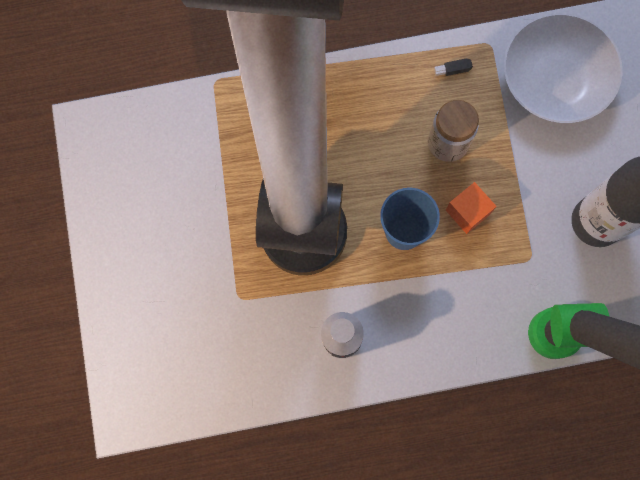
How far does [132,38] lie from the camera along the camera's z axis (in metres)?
1.86

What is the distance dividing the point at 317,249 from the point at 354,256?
13.3 cm

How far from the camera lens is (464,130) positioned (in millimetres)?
1052

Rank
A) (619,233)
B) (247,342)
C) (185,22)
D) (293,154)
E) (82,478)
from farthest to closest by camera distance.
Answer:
(185,22) → (82,478) → (247,342) → (619,233) → (293,154)

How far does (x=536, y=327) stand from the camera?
1061 mm

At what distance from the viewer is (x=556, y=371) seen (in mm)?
1675

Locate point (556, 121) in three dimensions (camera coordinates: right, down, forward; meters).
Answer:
(0.335, -0.168, 1.114)

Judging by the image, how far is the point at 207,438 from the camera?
1666 millimetres

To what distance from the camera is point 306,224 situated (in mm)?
949

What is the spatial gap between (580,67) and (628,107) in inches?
3.60

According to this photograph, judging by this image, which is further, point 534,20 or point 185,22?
point 185,22

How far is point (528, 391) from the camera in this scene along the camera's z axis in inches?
65.69

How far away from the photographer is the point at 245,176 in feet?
3.77

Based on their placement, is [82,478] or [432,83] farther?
[82,478]

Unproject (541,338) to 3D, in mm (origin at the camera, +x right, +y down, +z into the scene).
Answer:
(298, 133, 1058)

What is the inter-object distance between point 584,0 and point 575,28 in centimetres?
77.4

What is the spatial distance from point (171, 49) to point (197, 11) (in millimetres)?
113
